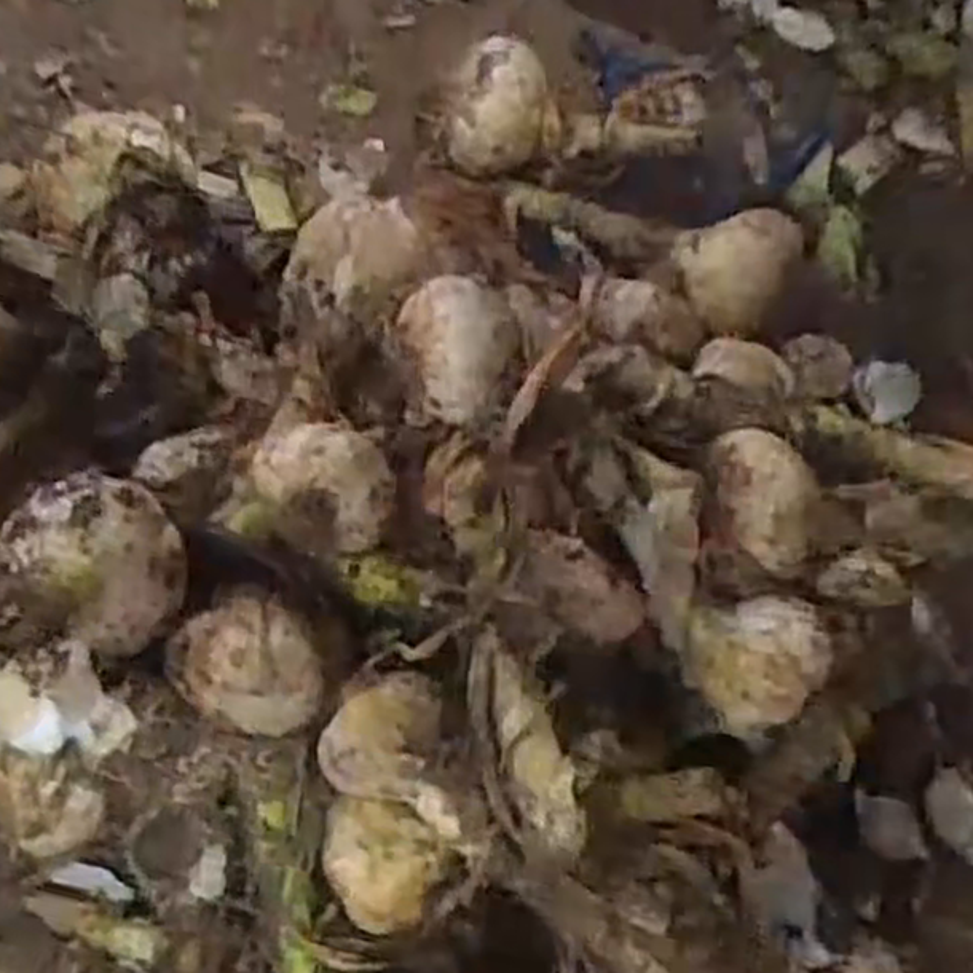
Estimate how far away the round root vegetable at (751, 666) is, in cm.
40.8
